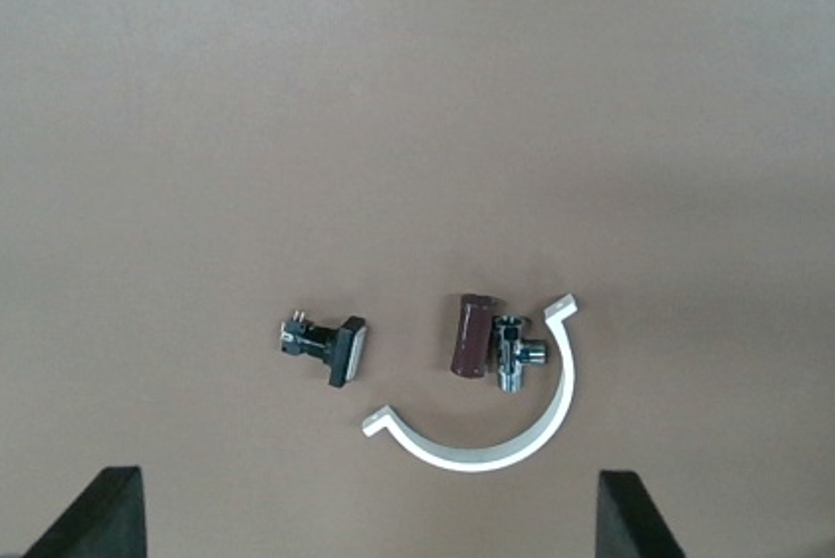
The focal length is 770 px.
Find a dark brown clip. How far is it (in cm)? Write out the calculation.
Position in the image: (471, 336)
Edge pixels: (468, 378), (480, 295)
Size in pixels = √((480 − 468)² + (378 − 295)²) = 84 px
Physical size ≈ 6.5 cm
Depth = focal length × physical size ÷ size in pixels = 770 × 6.5 ÷ 84 = 59.6 cm
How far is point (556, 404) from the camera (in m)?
0.616
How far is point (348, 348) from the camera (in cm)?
60.0
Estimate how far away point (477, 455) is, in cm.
63.1
